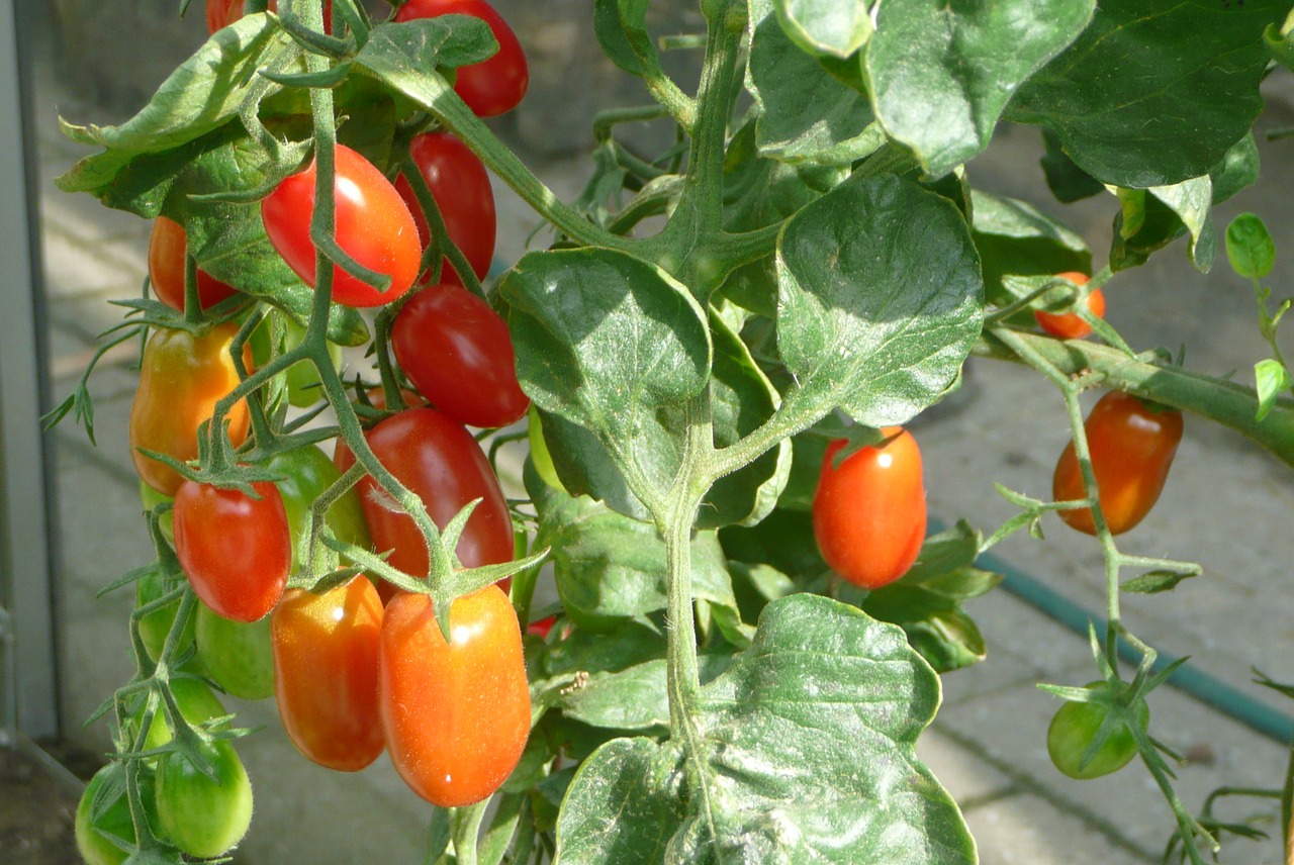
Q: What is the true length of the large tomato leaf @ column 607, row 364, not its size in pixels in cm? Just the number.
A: 5.5
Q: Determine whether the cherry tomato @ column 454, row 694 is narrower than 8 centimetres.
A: Yes.
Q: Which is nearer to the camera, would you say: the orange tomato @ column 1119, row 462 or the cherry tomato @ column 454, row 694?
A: cherry tomato
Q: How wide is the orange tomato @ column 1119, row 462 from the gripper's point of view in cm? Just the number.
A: 2.9
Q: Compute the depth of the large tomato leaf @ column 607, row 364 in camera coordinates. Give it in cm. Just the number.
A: 42.0
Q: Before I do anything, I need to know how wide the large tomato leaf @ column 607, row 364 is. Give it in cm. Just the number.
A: 3.9
